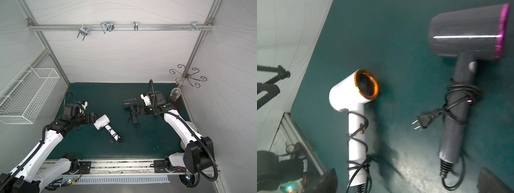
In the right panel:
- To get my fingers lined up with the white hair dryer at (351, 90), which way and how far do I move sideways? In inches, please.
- The side offset from the fingertips to the white hair dryer at (351, 90) works out to 5.0 inches left.
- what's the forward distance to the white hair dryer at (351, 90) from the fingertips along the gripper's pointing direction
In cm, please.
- In the pointing direction, the distance still to close between the jaws and the white hair dryer at (351, 90) is 23.7 centimeters.
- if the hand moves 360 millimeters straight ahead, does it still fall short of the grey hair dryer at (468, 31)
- Nope
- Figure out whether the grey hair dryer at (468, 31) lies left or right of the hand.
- To center on the grey hair dryer at (468, 31), the arm must translate right.
